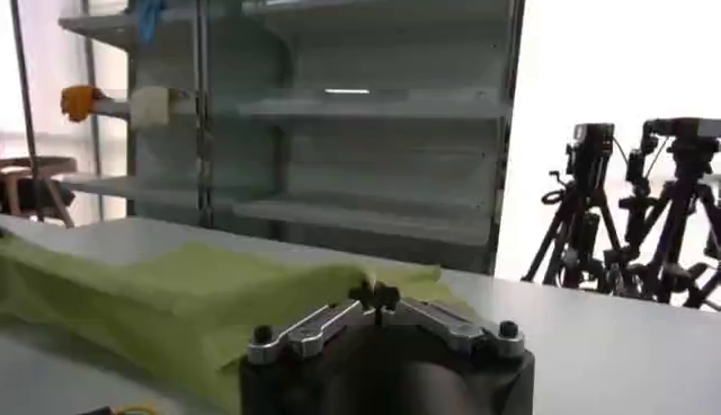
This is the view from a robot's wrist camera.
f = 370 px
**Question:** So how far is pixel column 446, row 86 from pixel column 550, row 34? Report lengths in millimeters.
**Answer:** 438 millimeters

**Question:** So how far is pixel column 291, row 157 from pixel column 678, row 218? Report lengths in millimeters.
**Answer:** 1388 millimeters

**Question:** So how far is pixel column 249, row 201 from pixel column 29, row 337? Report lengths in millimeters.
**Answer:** 1114 millimeters

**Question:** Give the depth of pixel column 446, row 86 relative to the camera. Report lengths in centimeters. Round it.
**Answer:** 142 centimeters

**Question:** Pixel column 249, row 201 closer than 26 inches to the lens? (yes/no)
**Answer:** no

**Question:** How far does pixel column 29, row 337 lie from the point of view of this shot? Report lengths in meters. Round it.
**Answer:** 0.36 meters

